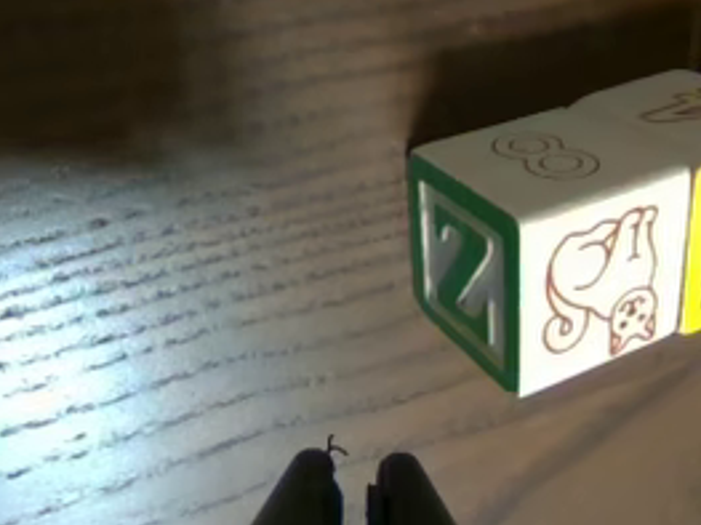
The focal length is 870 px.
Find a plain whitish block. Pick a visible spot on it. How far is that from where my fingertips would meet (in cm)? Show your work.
Where the fingertips would meet: at (345, 498), depth ≈ 9.5 cm
Plain whitish block: at (547, 203), depth ≈ 11.4 cm
Forward = object depth − fingertip depth = 11.4 − 9.5 = 1.9 cm
Right of the fingertips ≈ 2.6 cm
Down from the fingertips ≈ -3.2 cm
Distance = √(forward² + right² + down²) = √(1.9² + 2.6² + (-3.2)²) = 4.5 cm
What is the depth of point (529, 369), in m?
0.120
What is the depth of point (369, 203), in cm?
13.4
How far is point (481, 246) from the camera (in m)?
0.121
